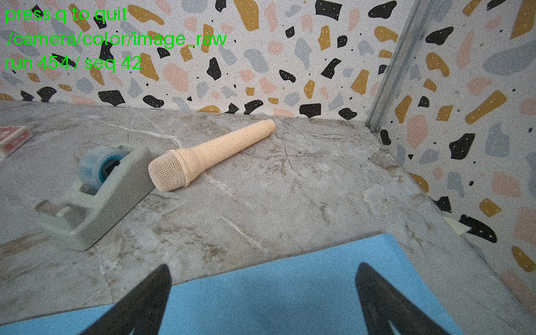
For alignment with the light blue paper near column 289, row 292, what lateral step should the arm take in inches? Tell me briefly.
From here, 1.0 inches to the right.

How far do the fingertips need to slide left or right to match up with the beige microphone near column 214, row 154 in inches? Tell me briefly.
Looks like 2.8 inches to the left.

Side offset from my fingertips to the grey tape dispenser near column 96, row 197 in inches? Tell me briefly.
About 6.9 inches to the left.

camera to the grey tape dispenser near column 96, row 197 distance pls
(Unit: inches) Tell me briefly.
It's about 7.8 inches away.

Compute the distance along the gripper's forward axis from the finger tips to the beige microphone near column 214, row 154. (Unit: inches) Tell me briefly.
Estimated 7.6 inches.

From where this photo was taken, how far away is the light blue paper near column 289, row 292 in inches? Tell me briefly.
Somewhere near 6.9 inches.

